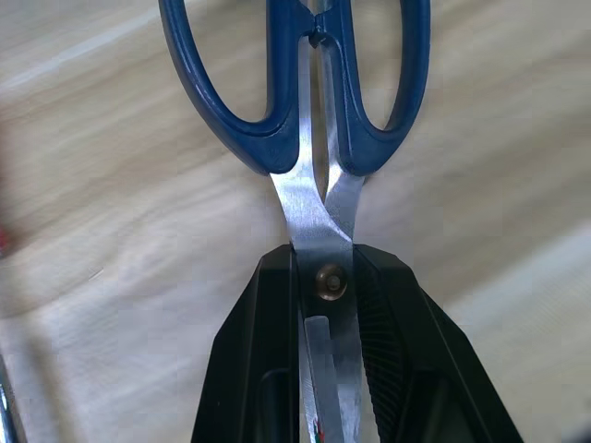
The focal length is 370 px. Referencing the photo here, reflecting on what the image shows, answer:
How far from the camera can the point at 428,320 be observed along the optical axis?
68 millimetres

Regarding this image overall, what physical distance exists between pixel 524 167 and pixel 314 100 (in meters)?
0.08

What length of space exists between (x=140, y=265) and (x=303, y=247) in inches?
2.39

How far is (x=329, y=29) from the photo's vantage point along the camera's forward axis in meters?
0.10

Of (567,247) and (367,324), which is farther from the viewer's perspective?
(567,247)

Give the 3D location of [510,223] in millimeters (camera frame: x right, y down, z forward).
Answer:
(74, 0, 124)

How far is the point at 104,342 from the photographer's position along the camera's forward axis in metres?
0.12

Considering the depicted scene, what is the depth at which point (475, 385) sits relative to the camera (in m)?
0.06

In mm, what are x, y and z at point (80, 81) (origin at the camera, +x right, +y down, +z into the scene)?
(-78, -52, 132)

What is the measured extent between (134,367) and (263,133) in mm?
87

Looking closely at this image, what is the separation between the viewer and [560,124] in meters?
0.13

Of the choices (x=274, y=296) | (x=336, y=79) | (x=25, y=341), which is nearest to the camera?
(x=274, y=296)

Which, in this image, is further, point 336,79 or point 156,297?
point 156,297

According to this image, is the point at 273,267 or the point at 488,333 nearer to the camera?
the point at 273,267

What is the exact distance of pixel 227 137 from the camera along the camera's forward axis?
3.58 inches

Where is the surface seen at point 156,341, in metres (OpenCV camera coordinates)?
(-0.045, 0.039, 0.119)

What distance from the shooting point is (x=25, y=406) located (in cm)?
11.6

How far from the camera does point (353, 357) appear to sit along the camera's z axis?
94mm

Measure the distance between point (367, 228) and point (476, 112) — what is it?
0.189 ft

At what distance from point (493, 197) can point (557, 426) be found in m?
0.08

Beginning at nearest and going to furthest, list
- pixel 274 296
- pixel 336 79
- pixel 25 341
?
pixel 274 296 → pixel 336 79 → pixel 25 341

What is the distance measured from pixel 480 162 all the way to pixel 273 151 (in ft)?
0.25

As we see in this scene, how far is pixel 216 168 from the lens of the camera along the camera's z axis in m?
0.12
